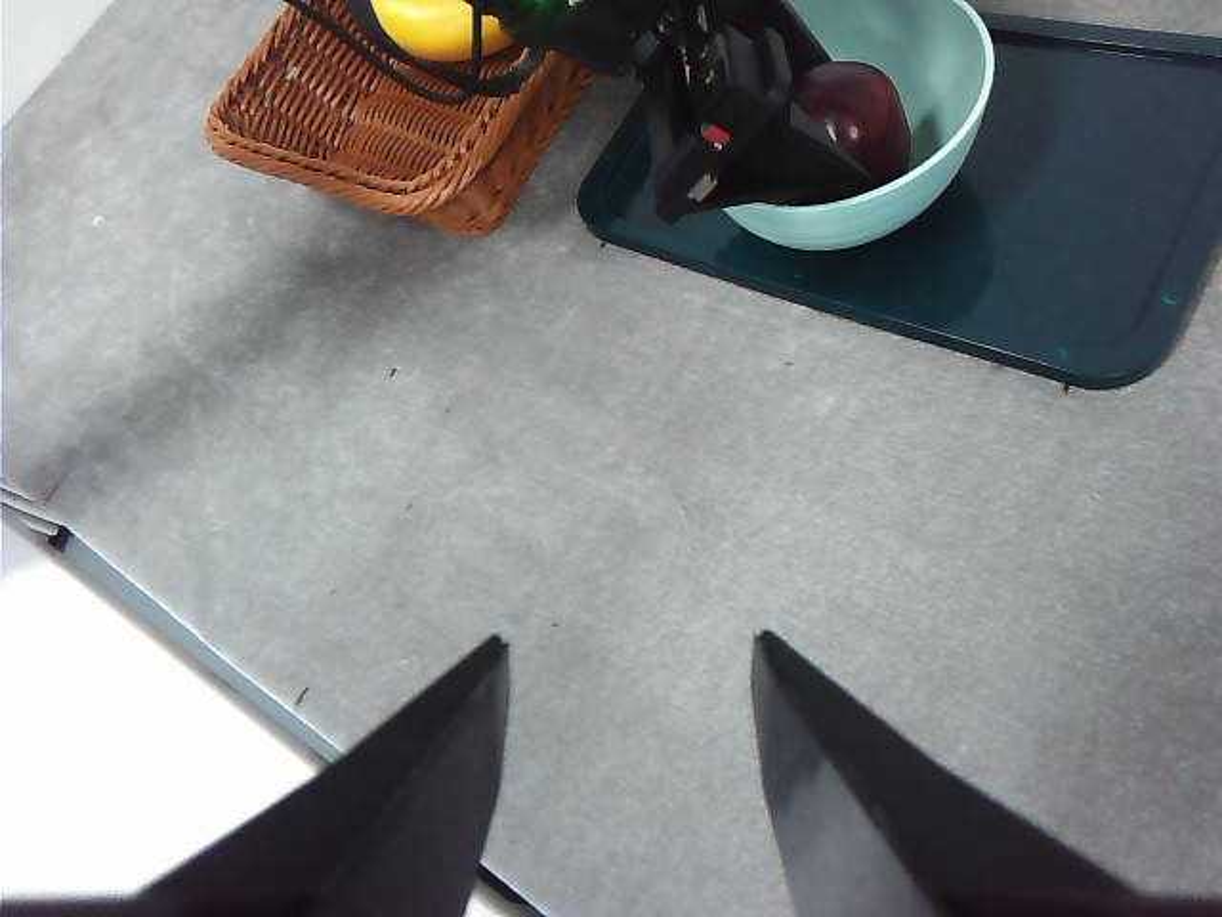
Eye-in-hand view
Operator: Which vertical rule-of-thirds line is the plum nearer to: right or left?
Robot: Right.
Operator: Which border of the frame, right or left, lies nearest the plum?
Robot: Right.
